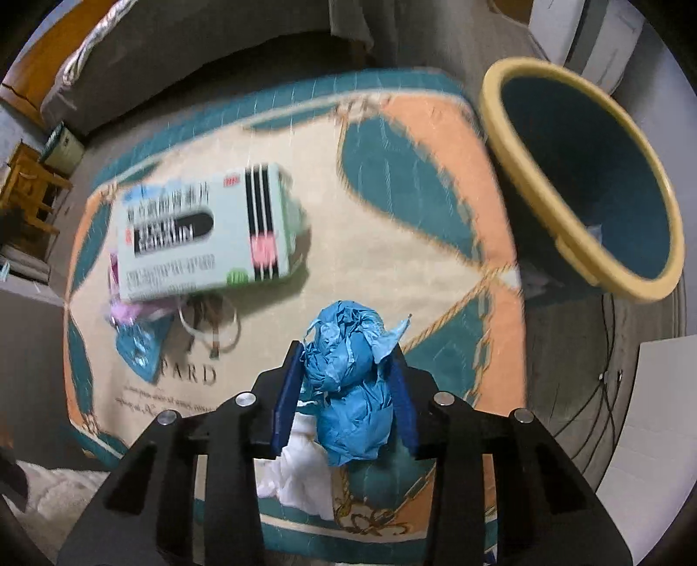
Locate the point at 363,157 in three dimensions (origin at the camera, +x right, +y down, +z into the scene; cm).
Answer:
(1.3, -9.1, 17.5)

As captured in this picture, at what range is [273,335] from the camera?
163 mm

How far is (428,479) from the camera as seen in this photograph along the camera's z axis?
0.387 feet

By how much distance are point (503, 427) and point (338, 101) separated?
24.0cm

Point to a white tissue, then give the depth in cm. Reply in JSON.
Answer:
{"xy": [301, 475], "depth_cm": 12.6}

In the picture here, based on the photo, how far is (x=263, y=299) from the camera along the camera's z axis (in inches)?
6.68

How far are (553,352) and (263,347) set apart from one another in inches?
16.63

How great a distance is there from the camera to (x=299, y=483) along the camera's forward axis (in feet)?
0.411

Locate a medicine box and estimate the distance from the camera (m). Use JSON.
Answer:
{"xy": [205, 235], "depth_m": 0.146}

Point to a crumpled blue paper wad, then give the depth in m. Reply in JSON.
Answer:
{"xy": [351, 388], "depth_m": 0.110}

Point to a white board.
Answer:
(645, 427)

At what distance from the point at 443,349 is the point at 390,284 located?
47 millimetres

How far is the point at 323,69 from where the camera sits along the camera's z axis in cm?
53.7

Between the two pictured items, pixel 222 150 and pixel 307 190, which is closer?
pixel 307 190

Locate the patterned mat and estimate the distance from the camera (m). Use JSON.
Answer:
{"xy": [392, 244], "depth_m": 0.157}

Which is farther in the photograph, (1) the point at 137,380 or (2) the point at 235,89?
(2) the point at 235,89

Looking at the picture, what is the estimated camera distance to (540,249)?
15.7cm

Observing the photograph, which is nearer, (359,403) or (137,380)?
(359,403)

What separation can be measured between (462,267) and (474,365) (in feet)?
0.184

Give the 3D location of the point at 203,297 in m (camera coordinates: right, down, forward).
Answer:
(-0.105, 0.009, 0.179)

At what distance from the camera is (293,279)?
16.8 centimetres

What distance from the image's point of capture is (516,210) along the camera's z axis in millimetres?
157
